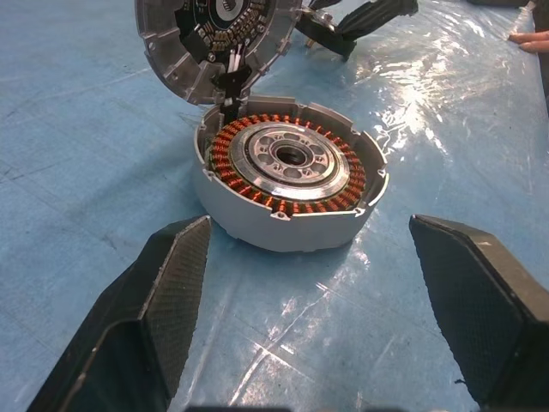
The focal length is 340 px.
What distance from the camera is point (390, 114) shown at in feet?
0.915

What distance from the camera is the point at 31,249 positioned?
13.6 centimetres

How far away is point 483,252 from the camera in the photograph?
71 millimetres

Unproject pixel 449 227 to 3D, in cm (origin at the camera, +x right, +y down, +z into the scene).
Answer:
(4.4, 0.5, 8.4)

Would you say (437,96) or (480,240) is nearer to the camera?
(480,240)

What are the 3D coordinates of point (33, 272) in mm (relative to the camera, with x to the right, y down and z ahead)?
(-94, 25, 129)

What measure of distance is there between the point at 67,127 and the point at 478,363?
215 millimetres

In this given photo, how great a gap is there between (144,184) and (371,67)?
26.9 centimetres

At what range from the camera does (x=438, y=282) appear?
86 millimetres

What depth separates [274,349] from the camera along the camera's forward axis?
12.7 centimetres

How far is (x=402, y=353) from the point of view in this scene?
0.137 m

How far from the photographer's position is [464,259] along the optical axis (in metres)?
0.075

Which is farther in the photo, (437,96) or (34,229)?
(437,96)

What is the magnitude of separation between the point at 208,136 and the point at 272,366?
0.108m

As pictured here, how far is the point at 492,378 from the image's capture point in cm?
6.6

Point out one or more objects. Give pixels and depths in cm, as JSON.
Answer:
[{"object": "silver core", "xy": [291, 162], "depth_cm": 16.9}]

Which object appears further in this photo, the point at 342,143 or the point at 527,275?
the point at 342,143

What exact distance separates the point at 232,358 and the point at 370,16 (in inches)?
11.98
